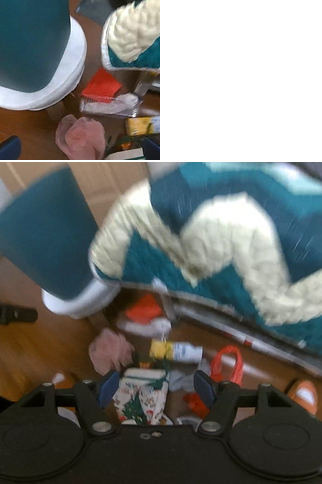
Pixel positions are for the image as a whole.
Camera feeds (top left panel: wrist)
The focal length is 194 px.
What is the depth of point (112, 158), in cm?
46.5
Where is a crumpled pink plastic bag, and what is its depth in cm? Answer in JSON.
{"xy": [84, 141], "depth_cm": 48.3}
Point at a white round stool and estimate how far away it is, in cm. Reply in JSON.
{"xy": [51, 95], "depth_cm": 41.4}
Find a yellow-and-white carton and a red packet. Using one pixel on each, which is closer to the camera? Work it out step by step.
Yellow-and-white carton: pixel (152, 124), depth ≈ 47.8 cm
Red packet: pixel (102, 84), depth ≈ 58.2 cm
Comparison: 47.8 < 58.2
Closer to the camera: yellow-and-white carton
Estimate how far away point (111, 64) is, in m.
0.34
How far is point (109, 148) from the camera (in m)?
0.51
